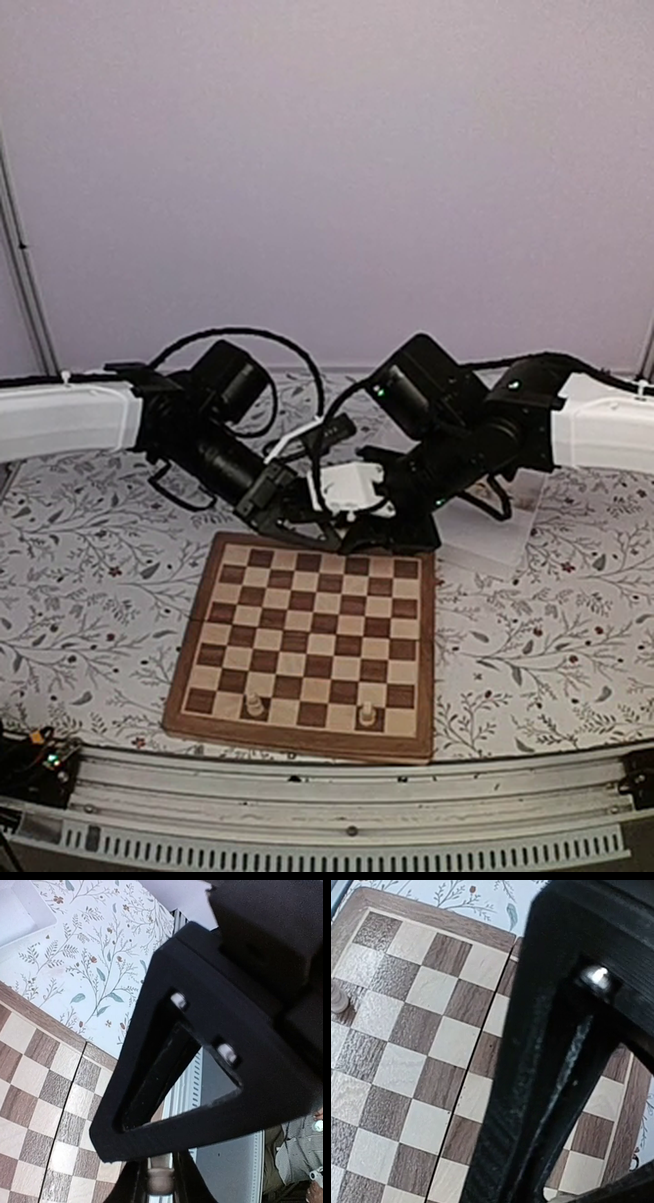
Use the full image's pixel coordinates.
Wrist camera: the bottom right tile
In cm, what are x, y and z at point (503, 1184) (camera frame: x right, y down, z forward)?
(0.2, 2.8, 6.2)

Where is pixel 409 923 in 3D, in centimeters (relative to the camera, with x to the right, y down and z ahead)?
(-6.6, -9.2, 24.6)

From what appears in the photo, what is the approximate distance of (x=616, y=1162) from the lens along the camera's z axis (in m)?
0.23

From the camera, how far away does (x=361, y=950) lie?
0.770ft

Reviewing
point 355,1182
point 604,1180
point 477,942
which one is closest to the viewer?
point 355,1182

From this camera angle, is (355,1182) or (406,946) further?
(406,946)

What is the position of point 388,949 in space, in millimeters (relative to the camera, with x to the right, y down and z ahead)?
(-79, -69, 238)

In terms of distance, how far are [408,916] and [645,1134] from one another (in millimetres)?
271

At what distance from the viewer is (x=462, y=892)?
289mm

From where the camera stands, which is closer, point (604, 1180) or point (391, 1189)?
point (391, 1189)

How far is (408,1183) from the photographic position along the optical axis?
0.20 m

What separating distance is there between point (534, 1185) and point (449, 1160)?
151 millimetres

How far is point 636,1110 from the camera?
24.3 centimetres

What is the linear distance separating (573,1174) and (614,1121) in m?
0.05

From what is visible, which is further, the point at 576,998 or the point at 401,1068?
the point at 401,1068

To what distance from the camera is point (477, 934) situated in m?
0.25

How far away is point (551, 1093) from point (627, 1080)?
0.675 feet

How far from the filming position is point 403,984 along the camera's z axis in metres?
0.23

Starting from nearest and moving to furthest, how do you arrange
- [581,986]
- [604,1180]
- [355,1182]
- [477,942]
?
[581,986]
[355,1182]
[604,1180]
[477,942]

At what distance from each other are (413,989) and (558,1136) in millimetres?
185

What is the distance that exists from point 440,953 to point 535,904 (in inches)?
7.80

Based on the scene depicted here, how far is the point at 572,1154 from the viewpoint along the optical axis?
0.742ft

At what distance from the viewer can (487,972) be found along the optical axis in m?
0.25
